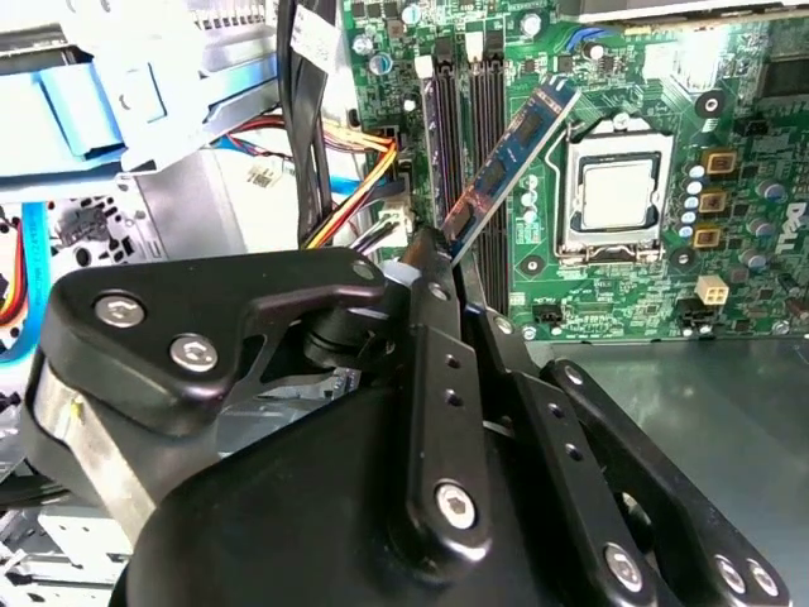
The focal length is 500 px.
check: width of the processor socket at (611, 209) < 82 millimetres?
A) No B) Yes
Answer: B
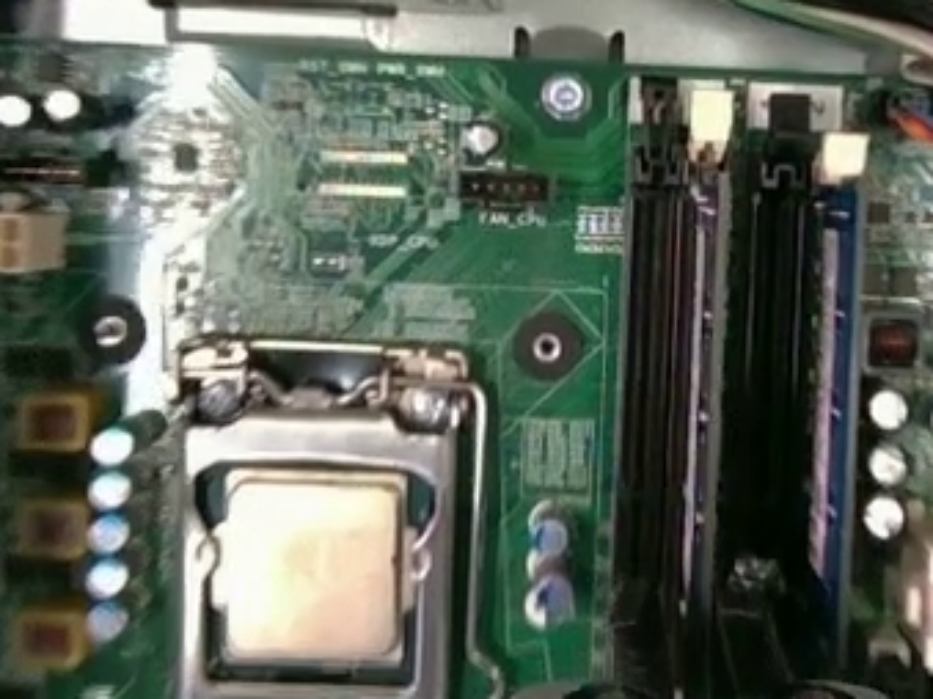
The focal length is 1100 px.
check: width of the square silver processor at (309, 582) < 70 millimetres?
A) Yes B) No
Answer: A
